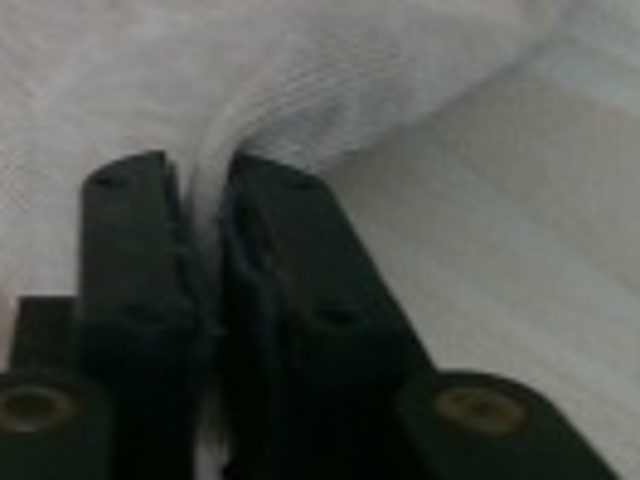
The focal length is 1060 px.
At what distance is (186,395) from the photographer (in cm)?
8.0

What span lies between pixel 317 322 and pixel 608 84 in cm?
8.9

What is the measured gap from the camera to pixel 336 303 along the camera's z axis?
3.27 inches

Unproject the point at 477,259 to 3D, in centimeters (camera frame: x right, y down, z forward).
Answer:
(2.1, 0.3, 15.6)

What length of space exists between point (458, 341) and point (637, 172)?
34 mm

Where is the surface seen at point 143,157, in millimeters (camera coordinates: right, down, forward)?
(-20, -9, 116)

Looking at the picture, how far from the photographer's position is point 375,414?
8.0 cm

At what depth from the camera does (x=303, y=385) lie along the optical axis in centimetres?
7.9

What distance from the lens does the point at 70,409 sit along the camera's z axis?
0.07 metres

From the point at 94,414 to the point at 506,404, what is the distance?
29mm

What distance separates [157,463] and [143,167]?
40 mm

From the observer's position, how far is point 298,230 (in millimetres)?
93

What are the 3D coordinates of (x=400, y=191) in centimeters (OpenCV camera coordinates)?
(1.0, -0.7, 15.3)

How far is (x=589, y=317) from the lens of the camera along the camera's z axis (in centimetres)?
16.0

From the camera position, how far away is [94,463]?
0.07 metres

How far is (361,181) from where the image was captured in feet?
0.50
